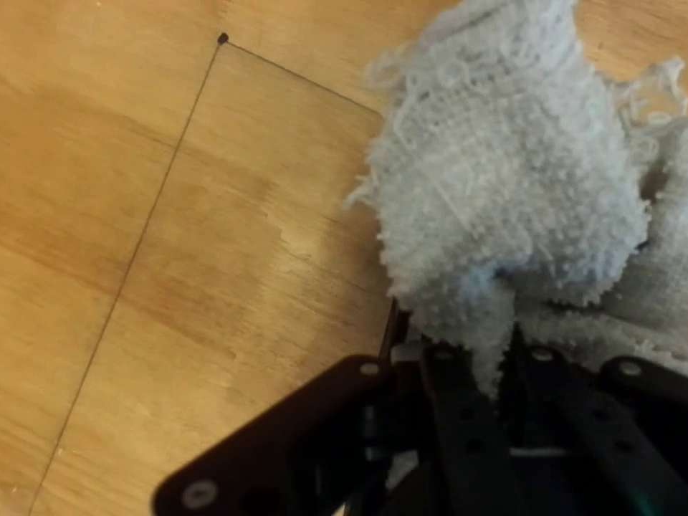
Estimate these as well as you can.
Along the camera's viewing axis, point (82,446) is 0.303 meters out.
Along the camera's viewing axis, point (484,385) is 0.138 meters out.
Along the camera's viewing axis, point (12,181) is 0.298 meters out.
